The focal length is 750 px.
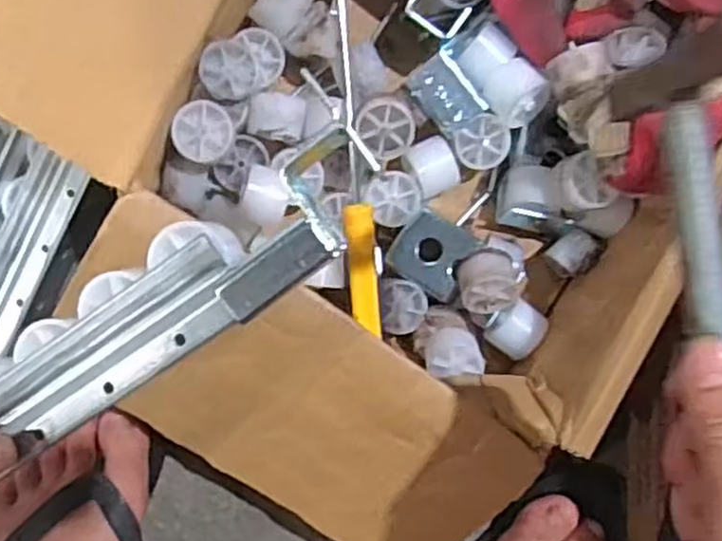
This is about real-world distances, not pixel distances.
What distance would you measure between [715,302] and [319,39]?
276 millimetres

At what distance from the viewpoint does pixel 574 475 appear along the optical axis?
0.514 m

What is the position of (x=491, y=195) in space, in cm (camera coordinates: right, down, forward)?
(8.6, -4.9, 50.6)

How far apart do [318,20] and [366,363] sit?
0.207 metres

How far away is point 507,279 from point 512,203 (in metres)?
0.053

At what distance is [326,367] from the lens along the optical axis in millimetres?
399

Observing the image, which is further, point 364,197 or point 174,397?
point 364,197

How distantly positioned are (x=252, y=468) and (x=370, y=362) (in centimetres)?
11.0

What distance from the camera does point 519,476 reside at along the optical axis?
0.410 m

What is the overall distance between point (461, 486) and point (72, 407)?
0.219 m

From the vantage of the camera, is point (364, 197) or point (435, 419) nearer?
point (435, 419)

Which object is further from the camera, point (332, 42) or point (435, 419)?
point (332, 42)

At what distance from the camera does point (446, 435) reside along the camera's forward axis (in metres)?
0.405

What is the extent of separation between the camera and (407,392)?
1.305ft

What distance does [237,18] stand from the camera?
1.467ft

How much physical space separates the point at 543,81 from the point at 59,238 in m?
0.303

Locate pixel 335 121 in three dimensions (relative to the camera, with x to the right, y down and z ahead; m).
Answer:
(-0.016, -0.091, 0.464)

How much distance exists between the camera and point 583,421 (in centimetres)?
40.1

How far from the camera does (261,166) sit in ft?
1.524

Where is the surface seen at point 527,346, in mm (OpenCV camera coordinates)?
(104, 49, 479)

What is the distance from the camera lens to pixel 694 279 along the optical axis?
0.914ft
